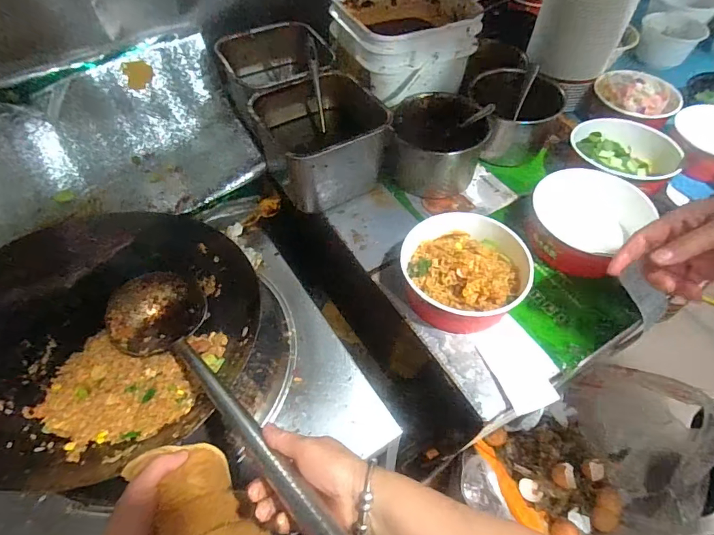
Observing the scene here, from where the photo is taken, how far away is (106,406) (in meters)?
0.53

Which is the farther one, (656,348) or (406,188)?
(656,348)

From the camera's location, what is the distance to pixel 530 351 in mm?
529

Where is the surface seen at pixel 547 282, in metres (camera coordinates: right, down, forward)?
(0.261, 0.021, 0.590)

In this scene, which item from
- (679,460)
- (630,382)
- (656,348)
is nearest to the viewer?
(679,460)

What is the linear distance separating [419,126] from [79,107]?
0.62 m

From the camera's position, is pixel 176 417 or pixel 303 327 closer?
pixel 176 417

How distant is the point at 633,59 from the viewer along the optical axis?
1.03 meters

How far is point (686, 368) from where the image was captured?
1539 millimetres

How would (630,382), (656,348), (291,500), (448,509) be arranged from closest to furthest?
1. (448,509)
2. (291,500)
3. (630,382)
4. (656,348)

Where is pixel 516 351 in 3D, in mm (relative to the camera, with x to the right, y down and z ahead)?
(197, 104, 531)

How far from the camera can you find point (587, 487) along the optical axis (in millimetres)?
784

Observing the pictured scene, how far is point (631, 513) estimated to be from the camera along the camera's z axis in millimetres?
748

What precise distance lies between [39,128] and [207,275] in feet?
1.48

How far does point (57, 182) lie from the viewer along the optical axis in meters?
0.82

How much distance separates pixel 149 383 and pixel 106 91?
1.865 ft

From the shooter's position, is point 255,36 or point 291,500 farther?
point 255,36

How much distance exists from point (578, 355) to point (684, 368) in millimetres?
1377

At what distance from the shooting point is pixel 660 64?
1.02 metres

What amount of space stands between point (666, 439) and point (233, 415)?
0.71 meters

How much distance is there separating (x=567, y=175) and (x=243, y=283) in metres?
0.49

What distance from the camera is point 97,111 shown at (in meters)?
0.81

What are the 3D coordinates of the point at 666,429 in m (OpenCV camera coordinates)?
(0.509, 0.267, 0.709)
